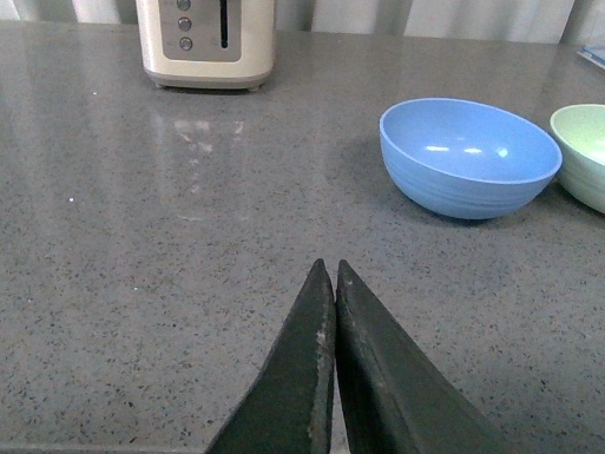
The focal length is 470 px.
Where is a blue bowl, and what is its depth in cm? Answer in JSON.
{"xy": [467, 159], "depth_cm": 40.7}
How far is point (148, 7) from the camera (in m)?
0.489
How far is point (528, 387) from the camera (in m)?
0.244
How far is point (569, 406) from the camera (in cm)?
23.6
